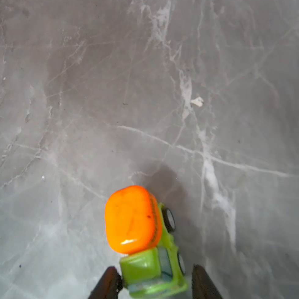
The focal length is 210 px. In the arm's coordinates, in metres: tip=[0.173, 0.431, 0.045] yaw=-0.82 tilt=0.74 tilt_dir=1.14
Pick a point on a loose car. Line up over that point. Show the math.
Loose car: at (140, 232)
Going straight down, the gripper lands at: (152, 276)
Offset right in the image ≈ -0.003 m
Offset up in the image ≈ 0.018 m
Image right, in the arm's axes = (cos(yaw), sin(yaw)) = (cos(-0.82), sin(-0.82)) = (0.682, -0.731)
Image up, in the arm's axes = (-sin(yaw), cos(yaw)) = (0.731, 0.682)
Move = offset right × image right + offset up × image up = -0.003 × (0.682, -0.731) + 0.018 × (0.731, 0.682) = (0.011, 0.014) m
Target = tip + move = (0.173, 0.431) + (0.011, 0.014) = (0.184, 0.445) m
Distance to move = √(0.011² + 0.014²) = 0.018 m
Lined up before the move (within 0.02 m)? 0.018 < 0.02, so yes
